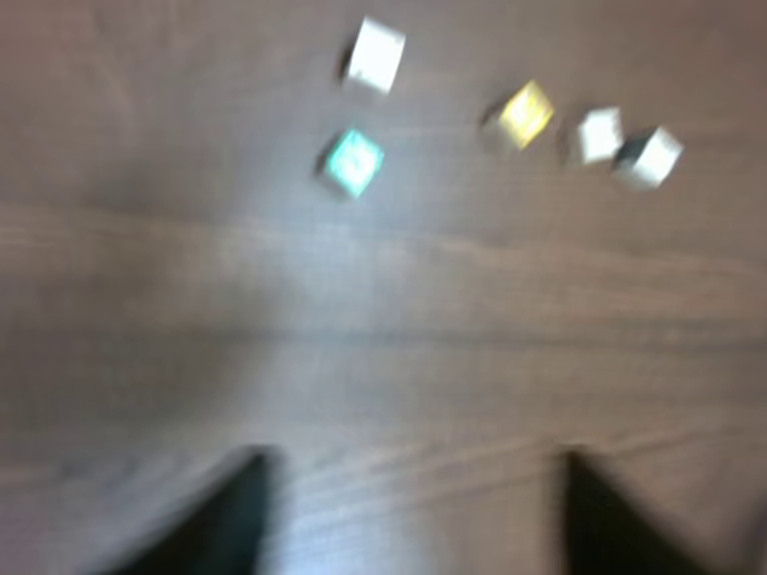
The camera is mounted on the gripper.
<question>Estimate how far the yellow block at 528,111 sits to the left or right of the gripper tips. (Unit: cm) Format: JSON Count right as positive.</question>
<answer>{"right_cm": 8.8}</answer>
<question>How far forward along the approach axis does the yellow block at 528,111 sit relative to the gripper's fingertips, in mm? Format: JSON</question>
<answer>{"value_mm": 327}</answer>
